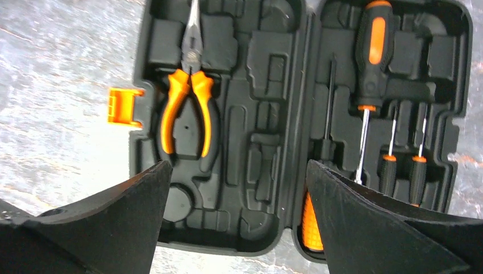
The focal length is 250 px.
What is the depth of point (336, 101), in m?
0.23
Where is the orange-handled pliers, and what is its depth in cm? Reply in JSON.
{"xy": [192, 73], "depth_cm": 22.7}
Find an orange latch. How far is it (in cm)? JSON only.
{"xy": [121, 95], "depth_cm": 24.4}
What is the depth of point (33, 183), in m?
0.26
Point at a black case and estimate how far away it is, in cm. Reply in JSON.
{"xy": [272, 40], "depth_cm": 22.3}
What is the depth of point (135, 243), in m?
0.10
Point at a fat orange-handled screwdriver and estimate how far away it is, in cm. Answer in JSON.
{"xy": [375, 44], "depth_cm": 21.6}
